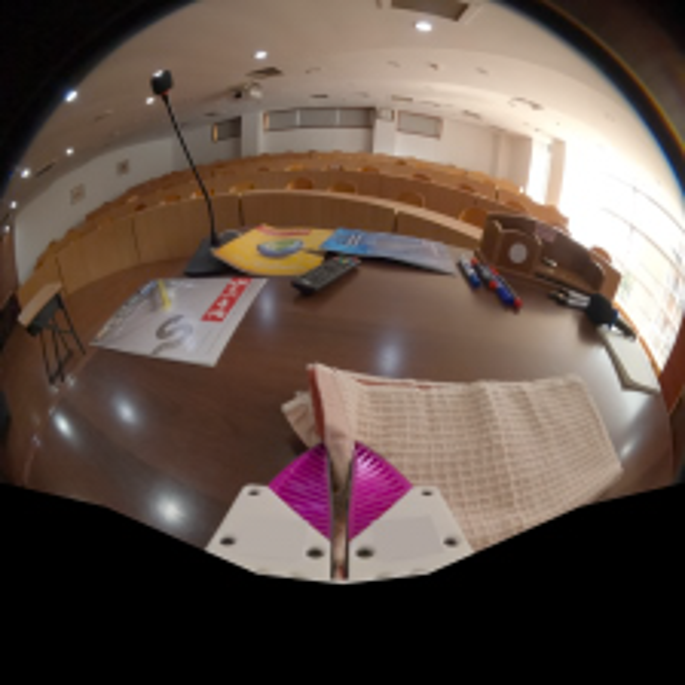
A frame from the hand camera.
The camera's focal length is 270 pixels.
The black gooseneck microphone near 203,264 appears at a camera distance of 457 millimetres.
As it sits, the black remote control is 21 millimetres tall.
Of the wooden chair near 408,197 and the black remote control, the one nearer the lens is the black remote control.
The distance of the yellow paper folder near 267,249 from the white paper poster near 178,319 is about 262 millimetres.
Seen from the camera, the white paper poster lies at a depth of 341 millimetres.
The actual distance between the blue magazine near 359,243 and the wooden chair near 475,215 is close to 2269 millimetres.
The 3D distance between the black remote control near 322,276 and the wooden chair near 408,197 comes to 2416 millimetres.
